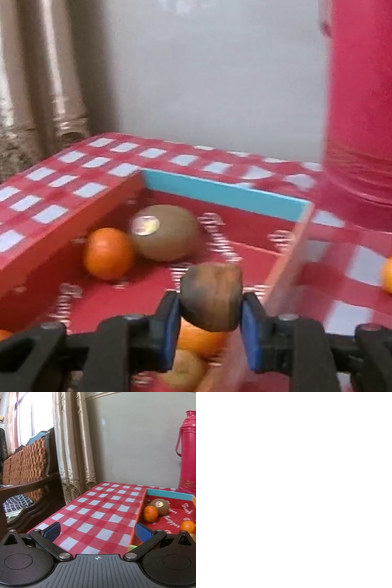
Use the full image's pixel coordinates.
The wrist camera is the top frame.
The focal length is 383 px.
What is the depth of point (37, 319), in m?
0.268
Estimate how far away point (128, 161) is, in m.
0.524
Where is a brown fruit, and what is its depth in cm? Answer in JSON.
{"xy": [212, 296], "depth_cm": 12.6}
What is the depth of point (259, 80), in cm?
51.4
